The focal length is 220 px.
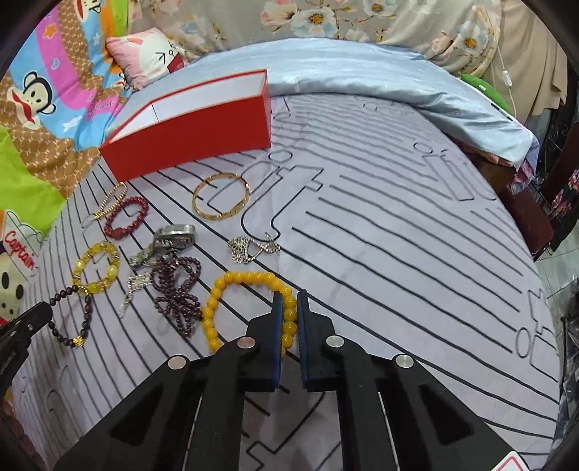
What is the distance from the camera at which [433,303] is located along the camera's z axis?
12.4 centimetres

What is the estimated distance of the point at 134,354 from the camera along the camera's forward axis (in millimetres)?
118

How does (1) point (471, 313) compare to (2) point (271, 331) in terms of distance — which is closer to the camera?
(2) point (271, 331)

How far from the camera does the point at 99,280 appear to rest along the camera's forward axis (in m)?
0.15

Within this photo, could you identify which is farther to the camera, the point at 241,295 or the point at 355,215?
the point at 355,215

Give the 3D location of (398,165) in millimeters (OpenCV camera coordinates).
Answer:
(113, -83, 207)

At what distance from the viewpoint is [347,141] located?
237 millimetres

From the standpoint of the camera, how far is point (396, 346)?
0.11 m

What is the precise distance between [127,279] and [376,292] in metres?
0.20

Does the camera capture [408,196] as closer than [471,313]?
No

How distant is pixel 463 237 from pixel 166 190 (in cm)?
29.6

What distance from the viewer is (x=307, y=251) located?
0.516 feet

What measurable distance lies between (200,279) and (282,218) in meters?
0.08

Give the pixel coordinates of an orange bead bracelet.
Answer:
(250,278)

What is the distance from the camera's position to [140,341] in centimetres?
12.4

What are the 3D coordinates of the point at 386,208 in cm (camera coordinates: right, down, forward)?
(7.9, -2.9, 17.3)

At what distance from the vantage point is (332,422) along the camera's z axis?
9.2 cm

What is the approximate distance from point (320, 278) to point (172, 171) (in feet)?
0.71
